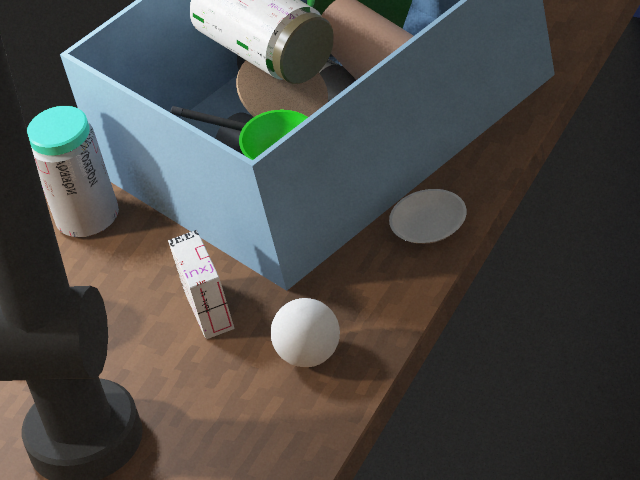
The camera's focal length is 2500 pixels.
Prompt: Where along the depth axis is the pen @ column 207, row 118, counting from the camera? Reply in plain English.
Response: About 2.55 m.

Prompt: How far do you reckon the spot at pixel column 138, row 263 is from the bowl @ column 427, row 216? Reply in plain English.
Response: They're about 0.30 m apart.

Prompt: How far away from the viewer does the box @ column 201, row 284 sit? Reply in plain English.
Response: Looks like 2.43 m.

